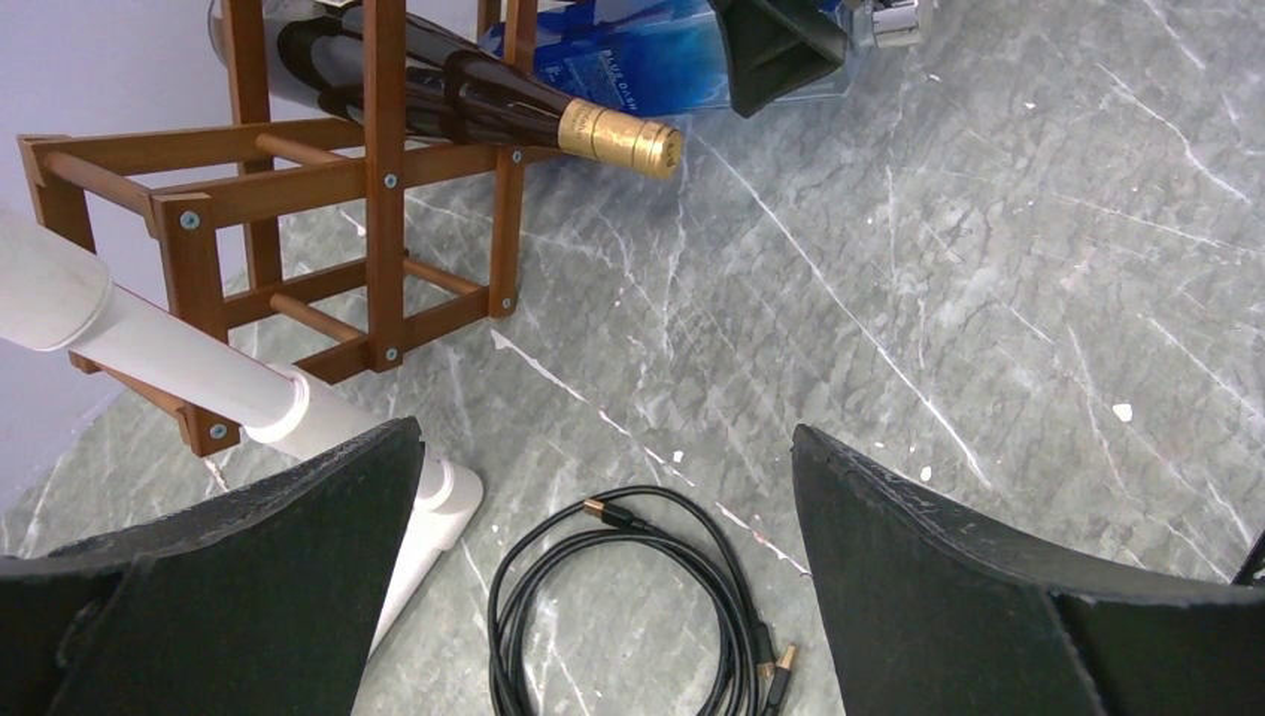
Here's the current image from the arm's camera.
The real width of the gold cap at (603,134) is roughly 0.026 meters.
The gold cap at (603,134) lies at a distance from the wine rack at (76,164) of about 0.253 meters.
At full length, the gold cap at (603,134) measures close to 0.069 meters.
